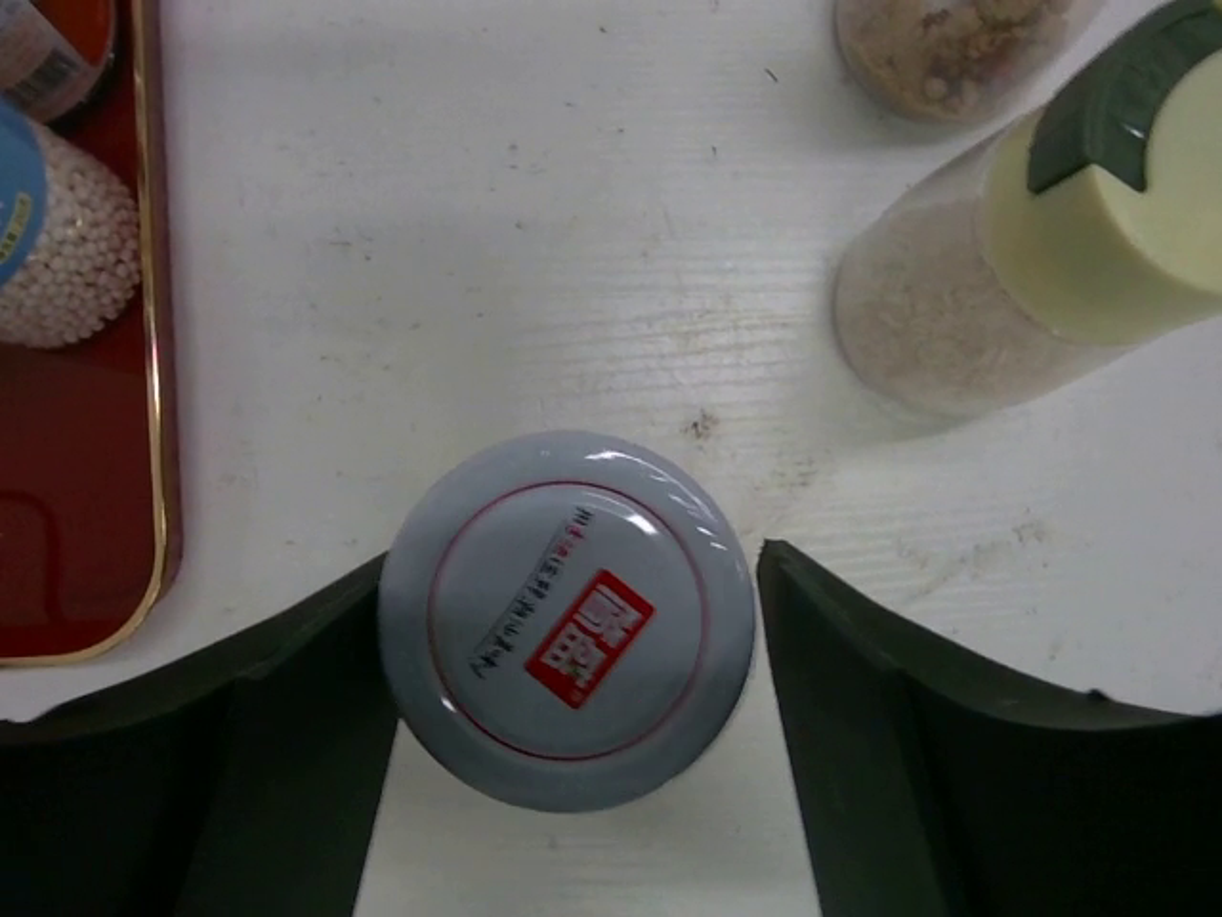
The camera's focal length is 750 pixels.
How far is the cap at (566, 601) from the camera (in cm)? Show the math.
Actual size ~ 5.4 cm
Opposite edges: (566, 432), (566, 810)
Apparent size = 810 - 432 = 378 px
Distance from the camera = focal length * actual size / apparent size = 750 * 5.4 / 378 = 10.7 cm
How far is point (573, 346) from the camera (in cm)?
21.7
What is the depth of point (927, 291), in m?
0.16
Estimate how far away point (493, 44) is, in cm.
22.1
